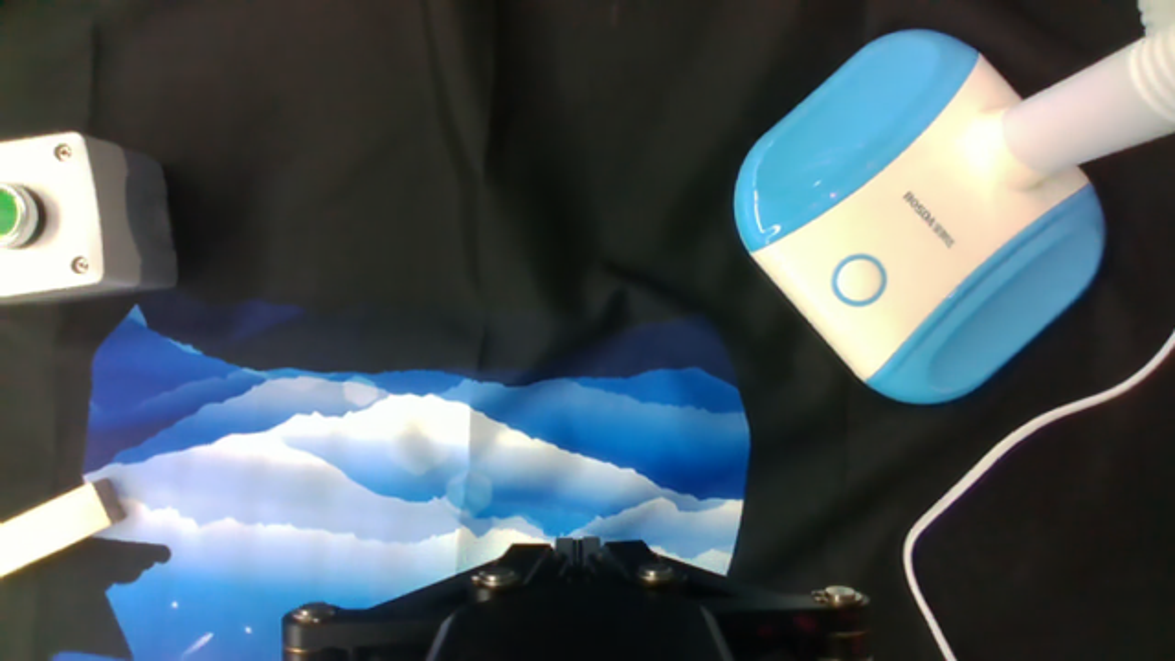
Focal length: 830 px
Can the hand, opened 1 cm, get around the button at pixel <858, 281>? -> no
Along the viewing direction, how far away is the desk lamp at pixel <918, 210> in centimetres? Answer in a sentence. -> Along the camera's viewing axis, the desk lamp at pixel <918, 210> is 41.8 cm out.
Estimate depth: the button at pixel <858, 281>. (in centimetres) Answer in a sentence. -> In camera coordinates, the button at pixel <858, 281> has a depth of 42.2 cm.
